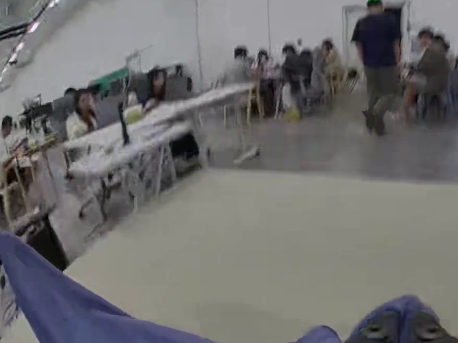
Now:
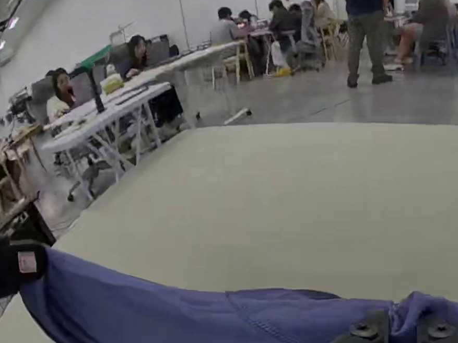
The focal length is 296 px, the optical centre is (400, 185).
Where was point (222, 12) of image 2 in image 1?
[238, 51]
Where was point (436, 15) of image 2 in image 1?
[439, 69]
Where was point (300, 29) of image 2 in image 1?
[310, 74]
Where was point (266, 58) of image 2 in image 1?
[276, 99]
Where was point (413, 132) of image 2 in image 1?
[406, 188]
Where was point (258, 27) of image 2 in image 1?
[270, 69]
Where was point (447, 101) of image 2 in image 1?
[446, 151]
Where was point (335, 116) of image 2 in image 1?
[341, 163]
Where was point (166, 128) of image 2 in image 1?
[180, 161]
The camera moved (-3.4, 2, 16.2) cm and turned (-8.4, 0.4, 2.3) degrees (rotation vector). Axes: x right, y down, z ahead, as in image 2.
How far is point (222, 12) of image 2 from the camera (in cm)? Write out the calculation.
In image 1: (238, 51)
Lens distortion: too large to triangulate
Estimated depth ≈ 360.3 cm
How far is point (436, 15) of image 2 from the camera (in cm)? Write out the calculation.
In image 1: (439, 69)
Lens distortion: too large to triangulate
Estimated depth ≈ 331.3 cm
